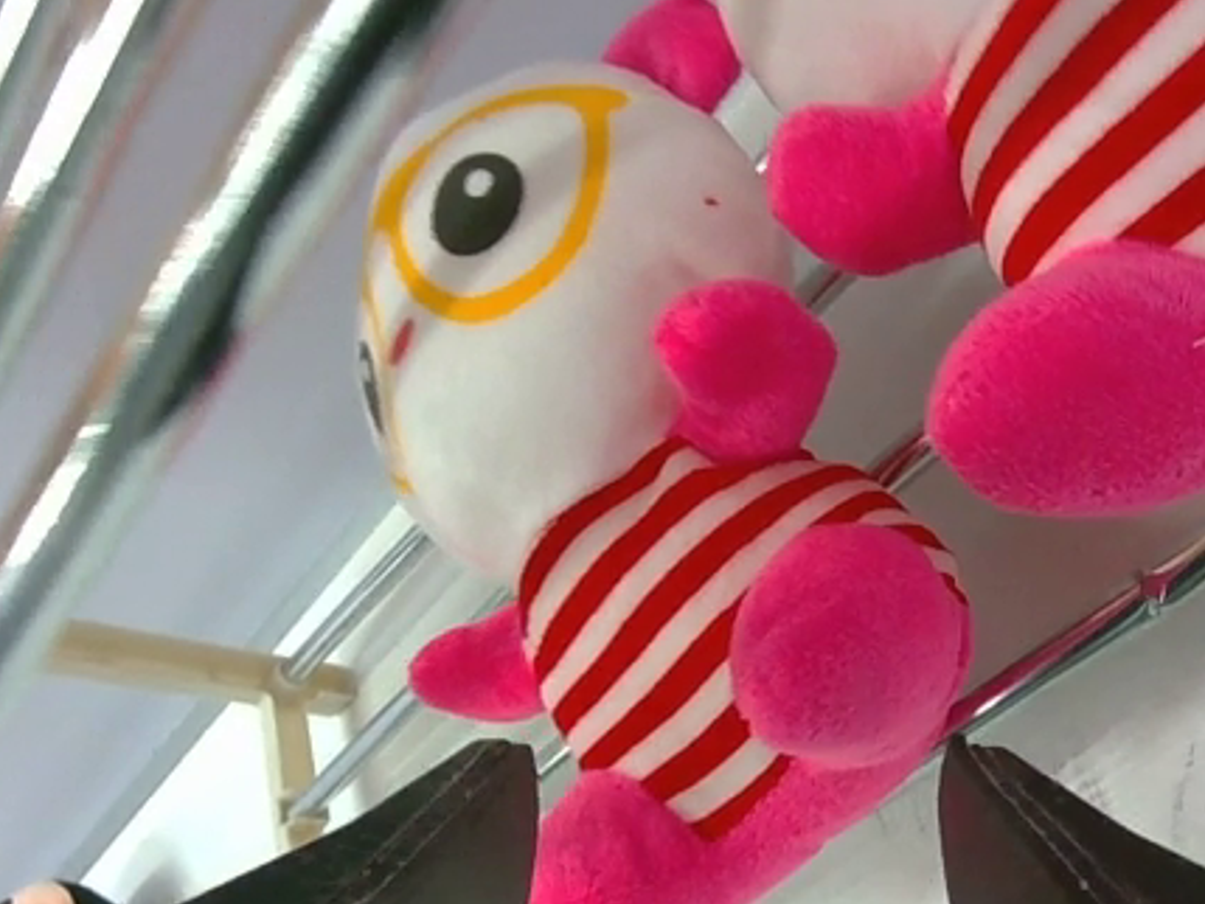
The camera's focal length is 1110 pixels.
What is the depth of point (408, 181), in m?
0.219
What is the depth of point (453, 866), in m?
0.110
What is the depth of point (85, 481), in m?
0.102
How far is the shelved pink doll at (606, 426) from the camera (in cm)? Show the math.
Physical size ~ 16.7 cm
Edge pixels: (475, 90), (782, 877)
Size in the image = sqrt((782 - 475)**2 + (877 - 90)**2) = 845 px
Depth = focal length * physical size / size in the image = 1110 * 16.7 / 845 = 21.9 cm
